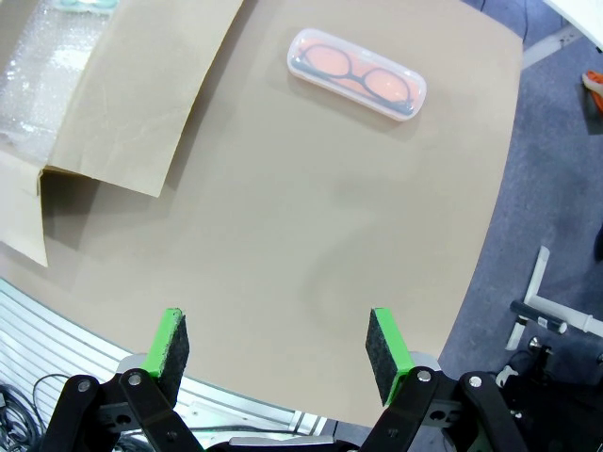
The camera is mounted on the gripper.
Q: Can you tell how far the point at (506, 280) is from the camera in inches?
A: 51.8 inches or so.
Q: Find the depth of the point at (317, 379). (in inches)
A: Close to 15.4 inches.
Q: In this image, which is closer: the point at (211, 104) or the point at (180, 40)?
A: The point at (180, 40) is closest.
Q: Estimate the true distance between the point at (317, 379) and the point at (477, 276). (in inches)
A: Somewhere around 46.1 inches.
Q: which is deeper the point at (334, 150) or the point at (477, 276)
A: Probably the point at (477, 276).
